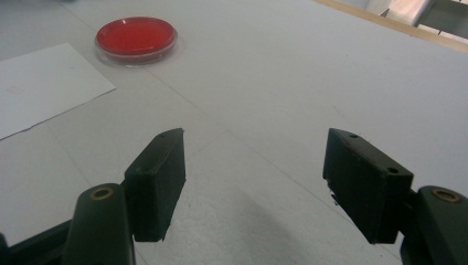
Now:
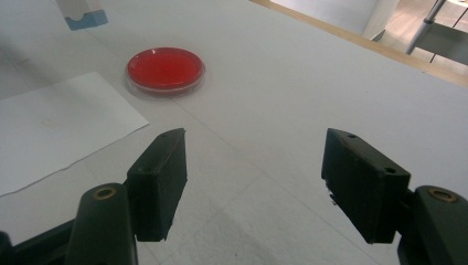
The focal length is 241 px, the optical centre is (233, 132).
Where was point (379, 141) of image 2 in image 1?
[353, 101]
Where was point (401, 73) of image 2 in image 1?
[386, 37]
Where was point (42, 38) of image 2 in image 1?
[14, 12]
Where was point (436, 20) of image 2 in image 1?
out of view
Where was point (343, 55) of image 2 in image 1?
[327, 22]
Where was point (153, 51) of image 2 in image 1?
[124, 21]
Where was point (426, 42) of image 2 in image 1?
[430, 19]
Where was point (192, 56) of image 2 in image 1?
[164, 24]
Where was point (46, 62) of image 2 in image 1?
[17, 34]
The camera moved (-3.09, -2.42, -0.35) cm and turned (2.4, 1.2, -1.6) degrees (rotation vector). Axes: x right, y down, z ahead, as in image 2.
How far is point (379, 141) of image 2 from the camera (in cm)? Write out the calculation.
In image 1: (353, 101)
Lens distortion: small
With the camera's turn undone = (353, 101) rotated by (-2.4, -1.2, 1.6) degrees = (347, 115)
Disparity in x = 347 - 379 = -32 px
Pixels from centre = 347 - 233 = 114 px
Depth = (focal length * move right - pixels from centre * move ahead) / disparity = (241 * (-3.09) - 114 * (-0.35)) / (-32) = (-744.69 - (-39.9)) / (-32) = -704.79 / (-32) = 22.0 cm
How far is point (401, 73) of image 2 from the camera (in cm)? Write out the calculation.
In image 1: (386, 37)
Lens distortion: small
With the camera's turn undone = (386, 37) rotated by (-2.4, -1.2, 1.6) degrees = (379, 54)
Disparity in x = 379 - 401 = -22 px
Pixels from centre = 379 - 233 = 146 px
Depth = (focal length * move right - pixels from centre * move ahead) / disparity = (241 * (-3.09) - 146 * (-0.35)) / (-22) = (-744.69 - (-51.1)) / (-22) = -693.59 / (-22) = 31.5 cm
